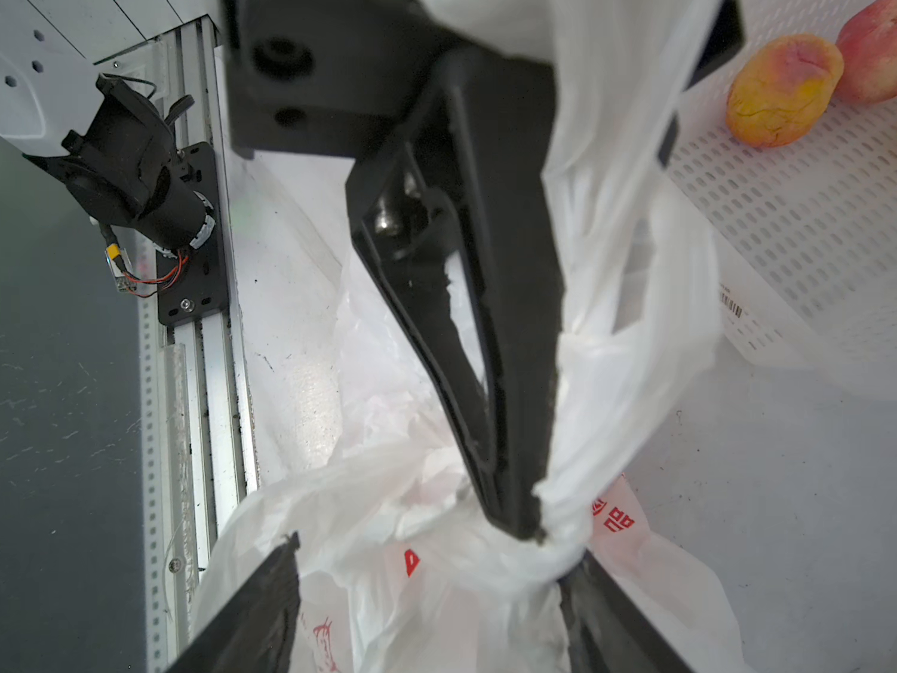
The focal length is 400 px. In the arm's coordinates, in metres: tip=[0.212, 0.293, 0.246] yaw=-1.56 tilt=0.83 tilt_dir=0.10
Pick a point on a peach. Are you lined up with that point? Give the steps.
Peach: at (785, 82)
Going straight down, the gripper lands at: (455, 521)
Gap right in the image: about 0.264 m
Gap up in the image: about 0.300 m
Image right, in the arm's axes = (cos(yaw), sin(yaw)) = (cos(-1.56), sin(-1.56)) = (0.011, -1.000)
Image up, in the arm's axes = (-sin(yaw), cos(yaw)) = (1.000, 0.011)
Move = gap right * image right + gap up * image up = 0.264 * (0.011, -1.000) + 0.300 * (1.000, 0.011) = (0.303, -0.261) m
New position = tip + move = (0.212, 0.293) + (0.303, -0.261) = (0.515, 0.032) m
Distance to move = sqrt(0.303^2 + (-0.261)^2) = 0.400 m
Lined up (within 0.02 m)? 0.400 >= 0.02, so no
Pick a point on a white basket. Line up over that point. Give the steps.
White basket: at (868, 242)
Going straight down, the gripper lands at: (455, 521)
Gap right in the image: about 0.343 m
Gap up in the image: about 0.202 m
Image right, in the arm's axes = (cos(yaw), sin(yaw)) = (cos(-1.56), sin(-1.56)) = (0.011, -1.000)
Image up, in the arm's axes = (-sin(yaw), cos(yaw)) = (1.000, 0.011)
Move = gap right * image right + gap up * image up = 0.343 * (0.011, -1.000) + 0.202 * (1.000, 0.011) = (0.206, -0.341) m
New position = tip + move = (0.212, 0.293) + (0.206, -0.341) = (0.418, -0.048) m
Distance to move = sqrt(0.206^2 + (-0.341)^2) = 0.398 m
Lined up to begin with (within 0.02 m)? 0.398 >= 0.02, so no
